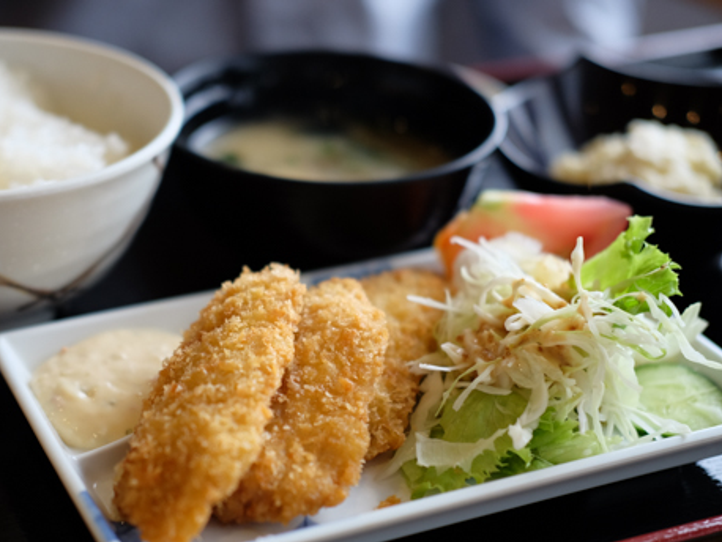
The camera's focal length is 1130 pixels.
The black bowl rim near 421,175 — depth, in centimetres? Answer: 38.8 centimetres
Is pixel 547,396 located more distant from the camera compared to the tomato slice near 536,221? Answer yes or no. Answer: no
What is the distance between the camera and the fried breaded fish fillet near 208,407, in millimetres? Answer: 299 millimetres
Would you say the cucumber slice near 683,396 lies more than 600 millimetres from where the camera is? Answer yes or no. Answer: no
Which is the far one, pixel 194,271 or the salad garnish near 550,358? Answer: pixel 194,271
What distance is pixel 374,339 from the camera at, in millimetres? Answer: 325 millimetres
